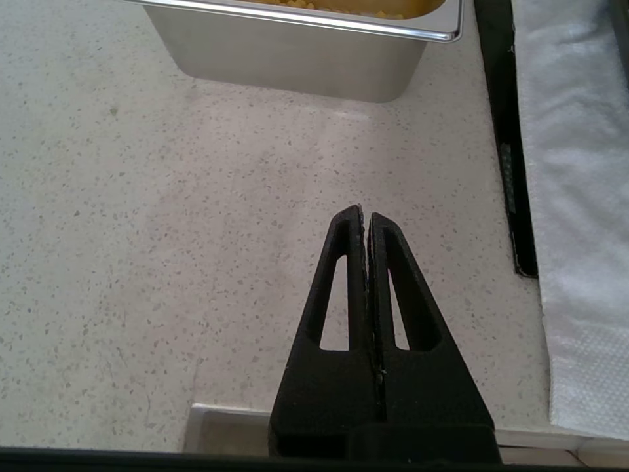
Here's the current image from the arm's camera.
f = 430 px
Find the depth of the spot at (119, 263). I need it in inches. It's 12.6 in away.
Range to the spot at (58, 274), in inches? Around 12.5 in.
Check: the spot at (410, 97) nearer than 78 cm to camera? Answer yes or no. Yes
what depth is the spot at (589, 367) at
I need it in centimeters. About 27.4 cm.
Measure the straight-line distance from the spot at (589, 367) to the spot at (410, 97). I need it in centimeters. It's about 26.0 cm.
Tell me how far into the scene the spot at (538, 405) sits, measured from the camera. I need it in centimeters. The camera is 26.7 cm from the spot at (538, 405).
